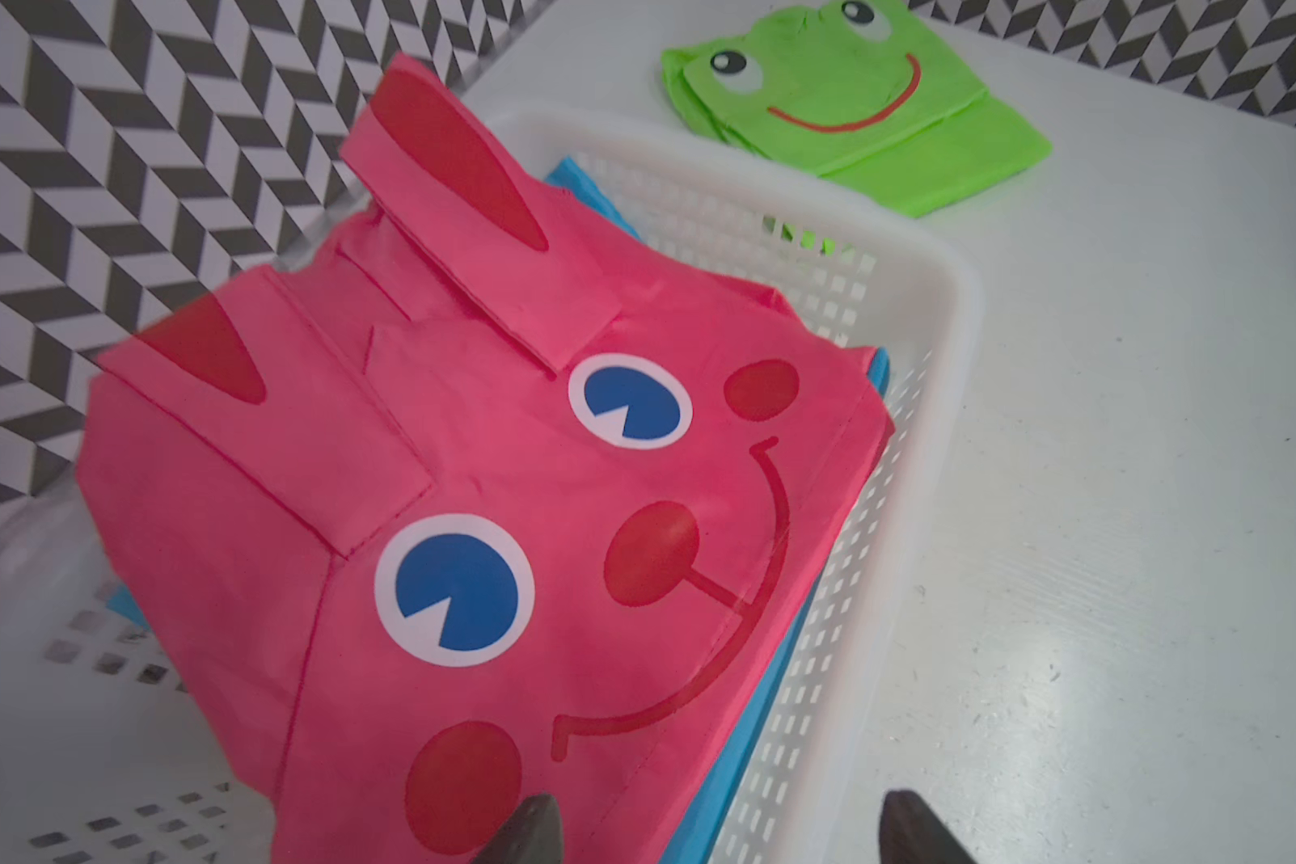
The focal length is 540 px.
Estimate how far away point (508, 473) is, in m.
0.198
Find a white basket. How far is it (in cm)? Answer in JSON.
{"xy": [939, 315], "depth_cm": 23.7}
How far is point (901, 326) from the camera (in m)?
0.261
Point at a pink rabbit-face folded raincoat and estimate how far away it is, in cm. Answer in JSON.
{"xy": [458, 499], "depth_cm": 19.1}
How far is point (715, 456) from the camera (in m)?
0.211
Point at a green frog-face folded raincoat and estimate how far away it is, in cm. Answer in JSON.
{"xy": [838, 103], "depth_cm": 40.3}
